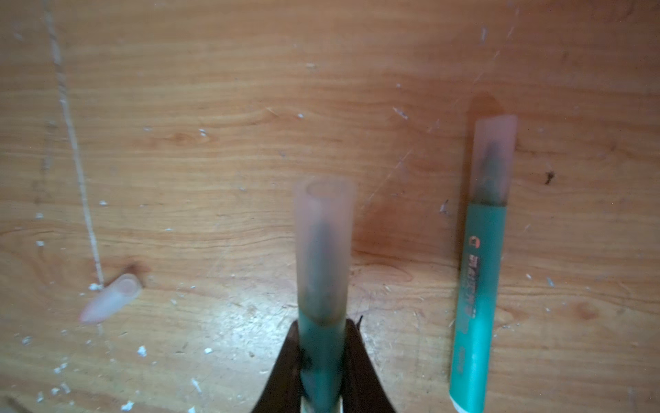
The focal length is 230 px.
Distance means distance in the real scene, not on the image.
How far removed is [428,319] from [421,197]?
6.1 centimetres

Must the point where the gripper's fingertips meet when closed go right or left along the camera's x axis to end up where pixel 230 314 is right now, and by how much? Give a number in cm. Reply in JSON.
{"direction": "left", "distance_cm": 5.6}

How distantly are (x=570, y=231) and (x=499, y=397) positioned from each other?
0.286 feet

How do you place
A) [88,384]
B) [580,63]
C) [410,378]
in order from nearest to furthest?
[580,63], [410,378], [88,384]

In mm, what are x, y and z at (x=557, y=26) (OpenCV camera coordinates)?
(102, -70, 100)

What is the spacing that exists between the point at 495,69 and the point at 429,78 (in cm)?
2.9

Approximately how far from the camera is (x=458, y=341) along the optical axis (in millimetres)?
114

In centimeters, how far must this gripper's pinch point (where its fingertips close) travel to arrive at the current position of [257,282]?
5.7

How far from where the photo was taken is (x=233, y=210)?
5.30 inches

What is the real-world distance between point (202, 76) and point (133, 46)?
1.86 inches

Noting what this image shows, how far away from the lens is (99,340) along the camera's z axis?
16.3 centimetres

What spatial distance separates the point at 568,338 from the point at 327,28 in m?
0.185

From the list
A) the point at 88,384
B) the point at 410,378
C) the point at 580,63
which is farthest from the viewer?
the point at 88,384

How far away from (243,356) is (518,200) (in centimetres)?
17.3

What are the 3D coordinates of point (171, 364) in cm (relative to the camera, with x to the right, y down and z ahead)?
(-10.1, 10.3, 15.4)

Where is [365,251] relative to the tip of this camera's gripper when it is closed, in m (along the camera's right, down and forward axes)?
(0.024, -0.025, 0.030)

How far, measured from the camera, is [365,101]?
116 mm

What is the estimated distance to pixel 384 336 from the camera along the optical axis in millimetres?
127

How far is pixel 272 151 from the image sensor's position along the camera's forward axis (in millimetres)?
127

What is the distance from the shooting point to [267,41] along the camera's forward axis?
121mm

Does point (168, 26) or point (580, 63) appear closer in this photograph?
point (580, 63)

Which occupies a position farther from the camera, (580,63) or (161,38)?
(161,38)

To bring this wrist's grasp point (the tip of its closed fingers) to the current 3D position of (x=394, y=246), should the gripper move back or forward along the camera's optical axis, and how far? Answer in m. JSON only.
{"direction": "forward", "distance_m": 0.027}

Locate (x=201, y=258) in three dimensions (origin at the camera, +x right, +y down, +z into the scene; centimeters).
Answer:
(-7.4, 3.4, 14.1)

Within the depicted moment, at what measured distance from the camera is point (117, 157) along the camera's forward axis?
5.66 inches

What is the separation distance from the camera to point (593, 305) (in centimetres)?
10.9

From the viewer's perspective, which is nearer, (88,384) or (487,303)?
(487,303)
